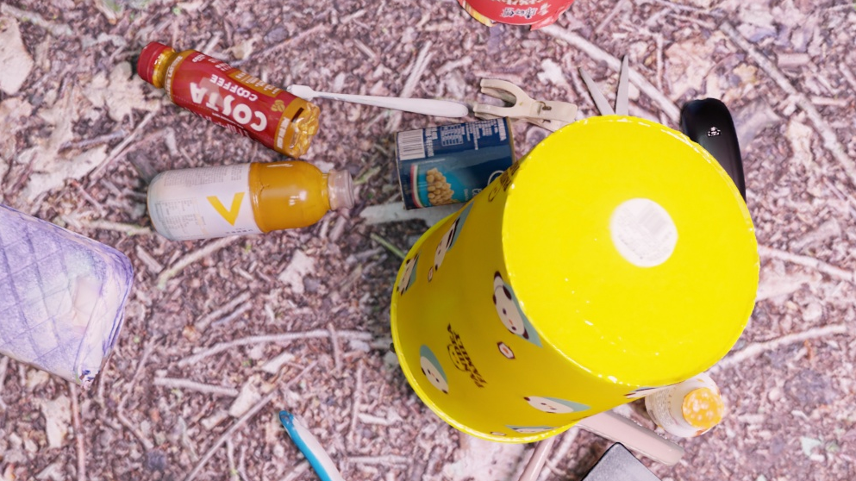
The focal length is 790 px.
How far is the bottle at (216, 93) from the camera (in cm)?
76.7
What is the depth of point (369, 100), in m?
0.78
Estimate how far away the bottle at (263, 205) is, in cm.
75.7
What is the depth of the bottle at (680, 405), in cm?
71.9
